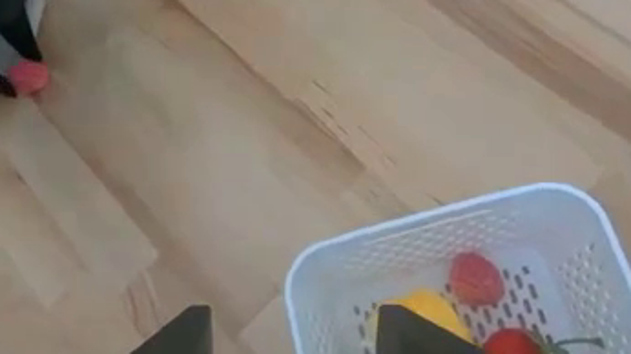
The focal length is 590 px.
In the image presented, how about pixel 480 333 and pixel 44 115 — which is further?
pixel 44 115

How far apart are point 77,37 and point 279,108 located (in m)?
0.19

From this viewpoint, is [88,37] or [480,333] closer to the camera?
[480,333]

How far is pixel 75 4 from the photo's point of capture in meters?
0.49

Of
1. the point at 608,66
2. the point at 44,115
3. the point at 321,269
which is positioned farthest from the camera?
the point at 44,115

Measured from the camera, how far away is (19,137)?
46.0cm

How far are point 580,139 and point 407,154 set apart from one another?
3.97 inches

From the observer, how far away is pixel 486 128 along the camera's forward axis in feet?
1.27

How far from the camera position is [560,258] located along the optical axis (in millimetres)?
332

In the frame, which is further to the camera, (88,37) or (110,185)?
(88,37)

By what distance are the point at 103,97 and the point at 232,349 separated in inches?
8.82

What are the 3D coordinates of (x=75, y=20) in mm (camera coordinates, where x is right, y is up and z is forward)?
(-202, 131, 485)

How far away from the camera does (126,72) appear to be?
45.8cm

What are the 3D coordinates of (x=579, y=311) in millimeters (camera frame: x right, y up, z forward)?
(140, -73, 329)

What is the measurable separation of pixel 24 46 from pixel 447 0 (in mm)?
322

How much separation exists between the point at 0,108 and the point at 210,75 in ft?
0.62

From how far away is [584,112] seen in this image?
0.38 metres

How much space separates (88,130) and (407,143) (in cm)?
24.3

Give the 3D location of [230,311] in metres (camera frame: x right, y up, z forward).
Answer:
(-0.056, -0.089, 0.381)

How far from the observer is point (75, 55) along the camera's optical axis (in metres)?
0.47

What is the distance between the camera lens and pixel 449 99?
39.8 centimetres

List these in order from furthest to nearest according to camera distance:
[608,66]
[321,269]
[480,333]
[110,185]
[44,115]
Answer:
[44,115], [110,185], [608,66], [480,333], [321,269]

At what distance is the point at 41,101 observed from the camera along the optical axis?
46.7 centimetres
